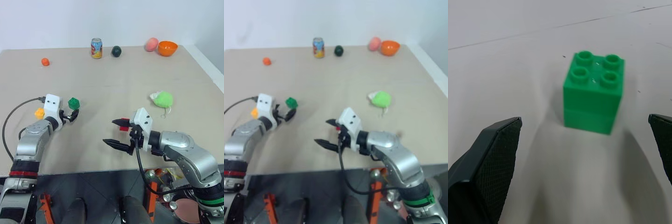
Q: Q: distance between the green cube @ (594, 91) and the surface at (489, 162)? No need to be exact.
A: 6 cm.
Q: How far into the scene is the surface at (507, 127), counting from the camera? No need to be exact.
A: 8 cm.
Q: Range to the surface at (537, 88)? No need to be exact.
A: 15 cm.
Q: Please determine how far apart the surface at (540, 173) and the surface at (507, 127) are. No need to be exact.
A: 4 cm.
